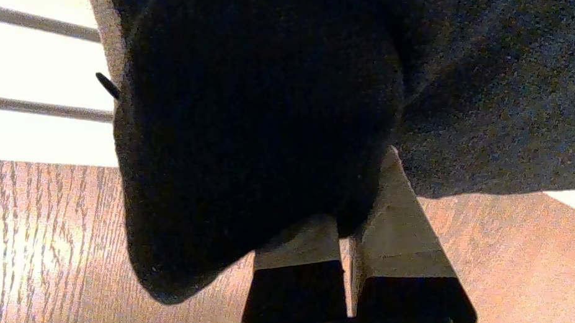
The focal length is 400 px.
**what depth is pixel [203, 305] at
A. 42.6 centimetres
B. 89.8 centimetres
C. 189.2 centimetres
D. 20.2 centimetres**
A

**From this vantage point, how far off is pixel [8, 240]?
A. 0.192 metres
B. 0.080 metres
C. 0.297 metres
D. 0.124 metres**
C

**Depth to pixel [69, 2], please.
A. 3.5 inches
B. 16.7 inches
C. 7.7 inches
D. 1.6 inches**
C

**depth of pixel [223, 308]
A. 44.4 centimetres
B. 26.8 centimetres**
A

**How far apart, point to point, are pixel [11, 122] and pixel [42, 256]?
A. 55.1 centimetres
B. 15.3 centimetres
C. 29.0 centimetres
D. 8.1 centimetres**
B

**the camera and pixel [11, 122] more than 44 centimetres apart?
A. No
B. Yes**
A

